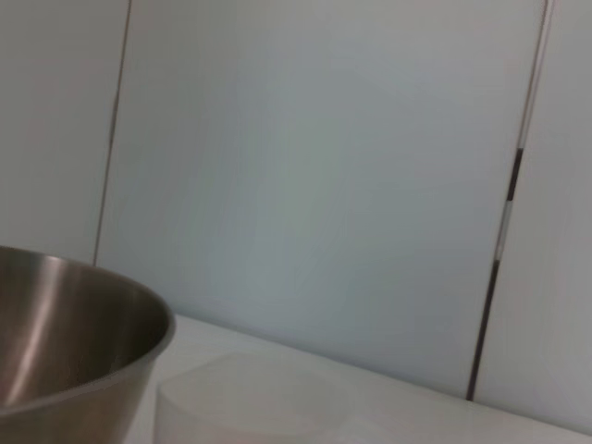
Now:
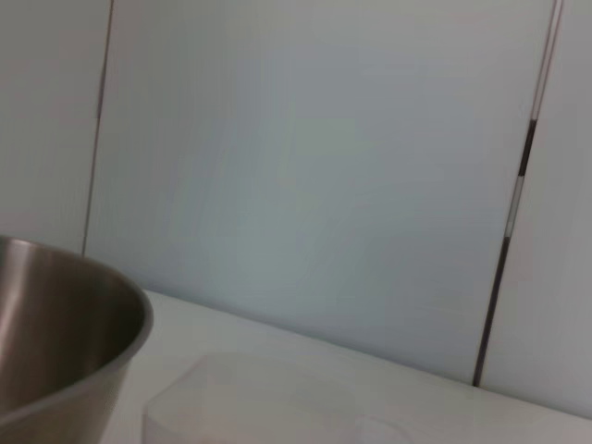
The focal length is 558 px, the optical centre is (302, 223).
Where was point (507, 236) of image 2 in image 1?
[497, 259]
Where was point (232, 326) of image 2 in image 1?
[236, 343]
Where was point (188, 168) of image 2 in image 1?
[194, 192]
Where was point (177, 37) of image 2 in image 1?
[185, 69]
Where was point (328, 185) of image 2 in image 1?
[328, 208]
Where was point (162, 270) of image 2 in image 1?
[168, 290]
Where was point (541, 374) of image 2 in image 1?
[531, 389]
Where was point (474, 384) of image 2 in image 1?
[467, 398]
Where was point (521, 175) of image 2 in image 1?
[509, 200]
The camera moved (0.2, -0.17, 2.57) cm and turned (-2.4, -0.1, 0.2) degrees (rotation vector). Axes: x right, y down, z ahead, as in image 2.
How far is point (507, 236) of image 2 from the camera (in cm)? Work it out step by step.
Match in image 1: (497, 259)
Lens distortion: small
Without the rotation = (497, 259) rotated by (2.4, 0.1, -0.2) degrees = (498, 235)
Disparity in x = 498 − 507 = -9 px, too small to triangulate
Depth by eye ≈ 43.3 cm
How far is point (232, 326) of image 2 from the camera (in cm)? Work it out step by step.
Match in image 1: (236, 343)
Lens distortion: small
Without the rotation = (236, 343) rotated by (2.4, 0.1, -0.2) degrees = (238, 319)
Disparity in y = 319 − 326 = -7 px, too small to triangulate
Depth by eye ≈ 49.5 cm
